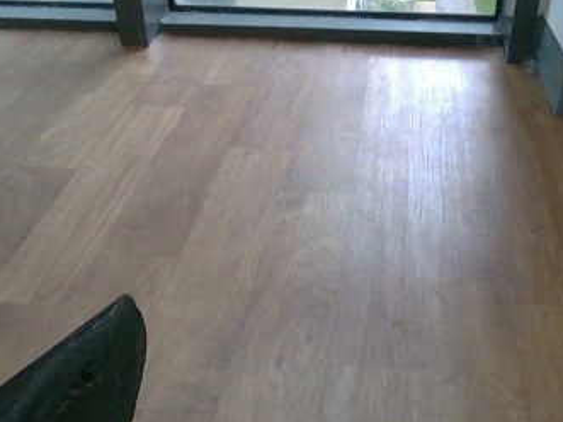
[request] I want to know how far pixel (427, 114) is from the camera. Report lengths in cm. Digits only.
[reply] 121.5
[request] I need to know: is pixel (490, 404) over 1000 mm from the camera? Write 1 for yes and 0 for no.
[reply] 0
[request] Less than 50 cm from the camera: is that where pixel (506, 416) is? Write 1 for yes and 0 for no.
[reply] 0
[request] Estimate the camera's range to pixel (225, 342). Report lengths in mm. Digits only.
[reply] 782
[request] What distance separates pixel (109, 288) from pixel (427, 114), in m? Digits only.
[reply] 0.647
